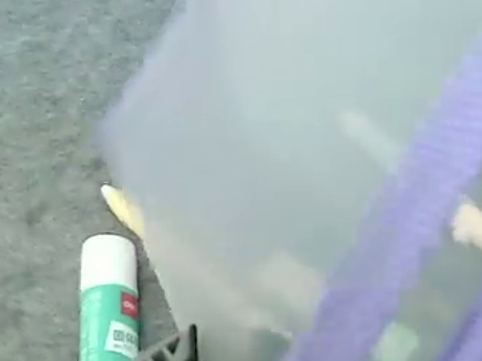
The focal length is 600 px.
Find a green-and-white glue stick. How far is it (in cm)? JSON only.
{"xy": [109, 259], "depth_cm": 21.2}
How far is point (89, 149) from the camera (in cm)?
26.5
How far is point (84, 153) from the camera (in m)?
0.263
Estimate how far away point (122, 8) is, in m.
0.324
